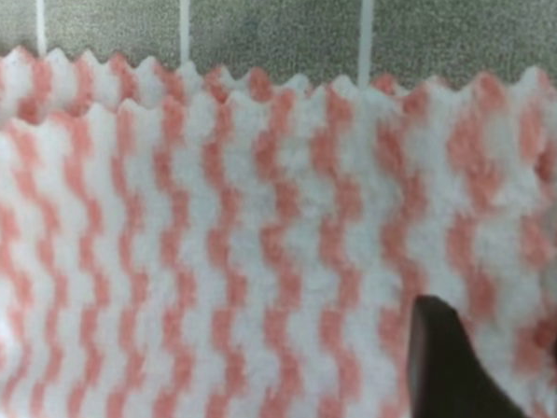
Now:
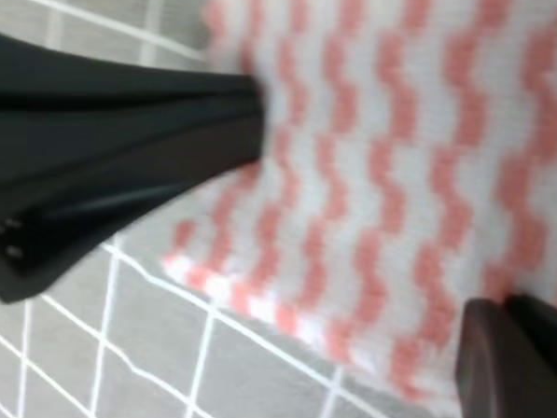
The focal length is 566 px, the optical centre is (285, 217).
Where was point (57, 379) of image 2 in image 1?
out of view
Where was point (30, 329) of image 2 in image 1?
out of view
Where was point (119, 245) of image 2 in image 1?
out of view
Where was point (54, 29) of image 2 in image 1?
out of view
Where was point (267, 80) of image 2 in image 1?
out of view
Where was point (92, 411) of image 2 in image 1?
out of view
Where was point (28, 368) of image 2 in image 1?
out of view
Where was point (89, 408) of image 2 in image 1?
out of view
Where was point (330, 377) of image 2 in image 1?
out of view
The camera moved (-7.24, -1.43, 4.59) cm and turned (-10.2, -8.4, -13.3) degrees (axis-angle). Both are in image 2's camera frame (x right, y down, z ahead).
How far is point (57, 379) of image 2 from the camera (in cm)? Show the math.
Same point in image 1: out of view, so can't triangulate
Depth ≈ 25.4 cm
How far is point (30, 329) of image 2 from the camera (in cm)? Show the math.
Same point in image 1: out of view, so can't triangulate
Depth ≈ 25.8 cm
